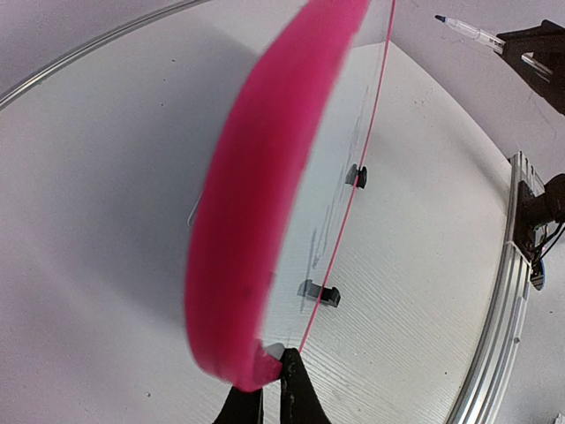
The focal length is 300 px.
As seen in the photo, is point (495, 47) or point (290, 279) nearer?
point (495, 47)

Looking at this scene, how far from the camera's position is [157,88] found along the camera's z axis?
338 millimetres

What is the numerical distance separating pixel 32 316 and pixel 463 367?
51.8 cm

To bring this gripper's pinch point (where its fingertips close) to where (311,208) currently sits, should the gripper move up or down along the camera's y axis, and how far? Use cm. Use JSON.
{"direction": "up", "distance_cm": 5.0}

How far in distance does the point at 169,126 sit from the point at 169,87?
0.065 metres

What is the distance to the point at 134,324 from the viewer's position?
0.236m

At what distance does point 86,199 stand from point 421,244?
0.410 metres

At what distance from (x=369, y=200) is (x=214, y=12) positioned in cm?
39.8

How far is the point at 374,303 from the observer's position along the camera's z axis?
319 millimetres

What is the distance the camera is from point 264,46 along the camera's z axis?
43.0 cm

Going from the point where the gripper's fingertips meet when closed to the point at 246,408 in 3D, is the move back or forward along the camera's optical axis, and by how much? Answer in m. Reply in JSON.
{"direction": "back", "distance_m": 0.034}

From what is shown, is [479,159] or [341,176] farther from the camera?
[479,159]

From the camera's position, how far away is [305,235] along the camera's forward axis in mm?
324

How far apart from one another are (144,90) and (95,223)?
0.178 metres

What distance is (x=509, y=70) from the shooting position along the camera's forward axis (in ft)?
1.557

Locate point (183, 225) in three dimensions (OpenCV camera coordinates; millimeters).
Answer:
(-90, 19, 286)

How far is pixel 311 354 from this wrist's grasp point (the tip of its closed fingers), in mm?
209

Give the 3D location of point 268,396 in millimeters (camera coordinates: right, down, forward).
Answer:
(-6, 180, 247)

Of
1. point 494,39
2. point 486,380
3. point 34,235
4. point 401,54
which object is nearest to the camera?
point 494,39

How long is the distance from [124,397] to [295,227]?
243 mm

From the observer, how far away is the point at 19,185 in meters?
0.241

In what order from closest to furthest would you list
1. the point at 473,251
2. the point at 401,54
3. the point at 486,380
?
the point at 486,380 < the point at 473,251 < the point at 401,54

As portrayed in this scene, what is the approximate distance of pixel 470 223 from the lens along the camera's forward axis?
429 mm

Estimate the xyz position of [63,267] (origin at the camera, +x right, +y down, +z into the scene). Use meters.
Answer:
(-0.200, 0.057, 0.232)

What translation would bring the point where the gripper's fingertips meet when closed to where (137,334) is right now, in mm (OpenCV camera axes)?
(-124, 63, 140)

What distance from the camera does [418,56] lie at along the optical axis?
603 millimetres

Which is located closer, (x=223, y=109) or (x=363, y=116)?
(x=223, y=109)
